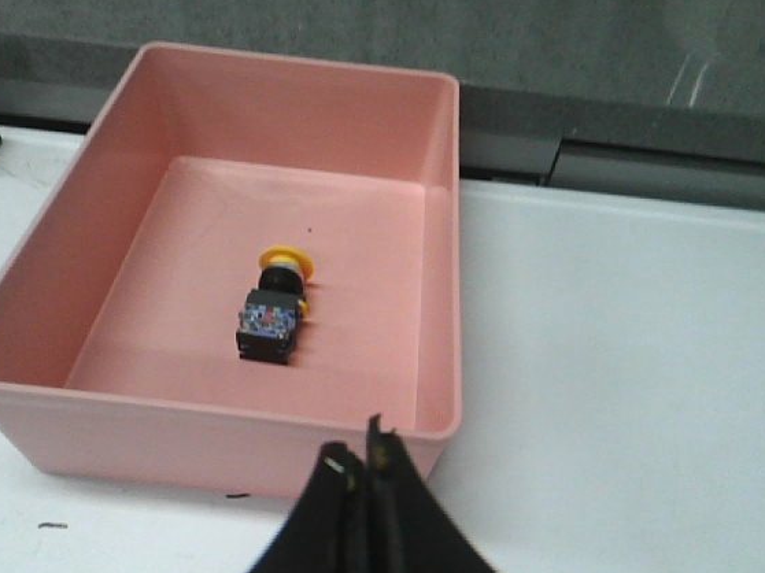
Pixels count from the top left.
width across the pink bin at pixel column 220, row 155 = 238 millimetres
